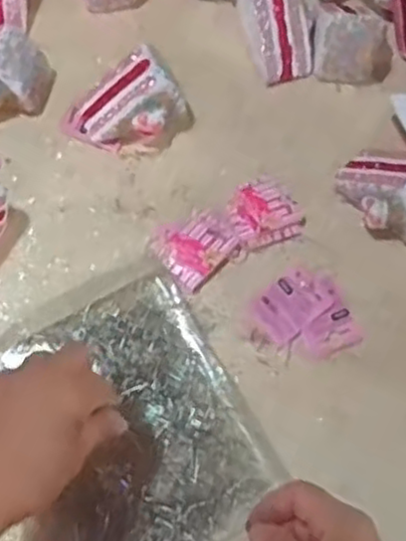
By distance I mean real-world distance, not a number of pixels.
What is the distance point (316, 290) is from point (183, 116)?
7.96 inches

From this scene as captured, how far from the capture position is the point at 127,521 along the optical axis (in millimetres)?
533

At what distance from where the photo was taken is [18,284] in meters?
0.596

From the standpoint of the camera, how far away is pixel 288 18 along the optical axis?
0.647 meters

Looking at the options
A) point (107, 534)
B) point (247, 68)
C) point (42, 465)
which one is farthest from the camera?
point (247, 68)

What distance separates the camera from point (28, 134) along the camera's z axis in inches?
25.46

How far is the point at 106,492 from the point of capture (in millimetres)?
542

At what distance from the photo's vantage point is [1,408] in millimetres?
413

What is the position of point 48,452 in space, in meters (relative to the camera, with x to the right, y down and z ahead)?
(-0.087, 0.102, 0.412)

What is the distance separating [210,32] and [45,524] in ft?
1.522

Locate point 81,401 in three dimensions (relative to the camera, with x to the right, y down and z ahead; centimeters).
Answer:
(-7.1, 7.6, 42.8)

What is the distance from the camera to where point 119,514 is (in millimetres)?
536

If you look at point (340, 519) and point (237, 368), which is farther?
point (237, 368)

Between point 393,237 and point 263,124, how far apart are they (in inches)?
6.13

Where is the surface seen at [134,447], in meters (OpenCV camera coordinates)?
(-0.051, 0.131, 0.549)

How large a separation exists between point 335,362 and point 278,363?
0.048 m

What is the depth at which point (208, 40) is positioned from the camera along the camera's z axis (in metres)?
0.687

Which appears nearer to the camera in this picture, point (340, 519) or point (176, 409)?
point (340, 519)

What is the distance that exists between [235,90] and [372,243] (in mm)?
193

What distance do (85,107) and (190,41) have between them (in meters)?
0.131

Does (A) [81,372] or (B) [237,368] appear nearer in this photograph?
(A) [81,372]

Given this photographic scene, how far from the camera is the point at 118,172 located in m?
0.634

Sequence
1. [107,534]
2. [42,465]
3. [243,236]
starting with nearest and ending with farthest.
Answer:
[42,465]
[107,534]
[243,236]
